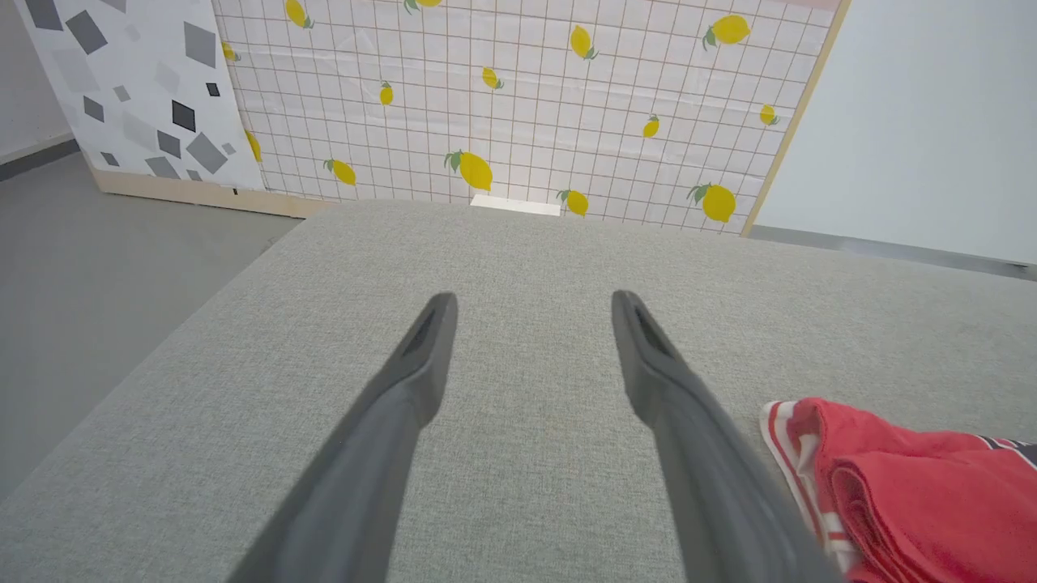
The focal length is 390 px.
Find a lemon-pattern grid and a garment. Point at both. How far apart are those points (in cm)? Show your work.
Lemon-pattern grid: pixel (603, 108), depth ≈ 85.7 cm
Garment: pixel (916, 500), depth ≈ 17.8 cm
Gap across the image ≈ 47.6 cm
Depth gap = 85.7 - 17.8 = 67.9 cm
Straight-line distance = sqrt(gap across the image^2 + depth gap^2) = sqrt(47.6^2 + 67.9^2) = 82.9 cm
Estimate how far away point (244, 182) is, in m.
1.071
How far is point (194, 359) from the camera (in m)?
0.271
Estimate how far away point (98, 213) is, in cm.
110.1
